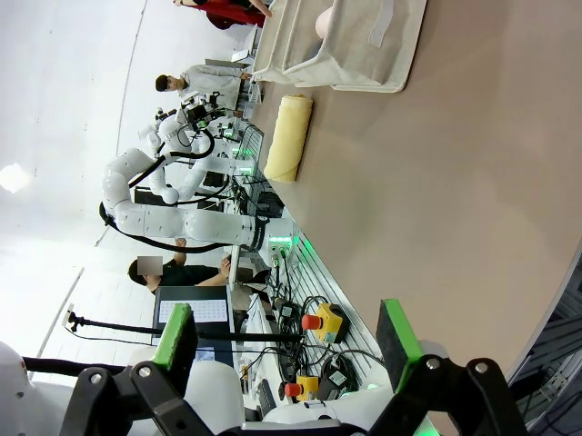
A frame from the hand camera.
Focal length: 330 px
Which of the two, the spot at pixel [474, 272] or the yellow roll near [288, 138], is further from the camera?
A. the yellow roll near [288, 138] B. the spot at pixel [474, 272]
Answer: A
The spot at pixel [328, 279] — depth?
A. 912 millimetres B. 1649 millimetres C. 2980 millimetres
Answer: A
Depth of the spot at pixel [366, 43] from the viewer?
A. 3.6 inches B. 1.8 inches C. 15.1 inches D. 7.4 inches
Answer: C
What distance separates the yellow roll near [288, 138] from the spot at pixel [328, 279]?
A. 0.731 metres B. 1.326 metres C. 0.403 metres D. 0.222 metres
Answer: C
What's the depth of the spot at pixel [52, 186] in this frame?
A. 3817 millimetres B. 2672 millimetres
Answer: A
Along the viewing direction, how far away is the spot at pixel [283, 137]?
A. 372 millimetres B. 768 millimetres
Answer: B
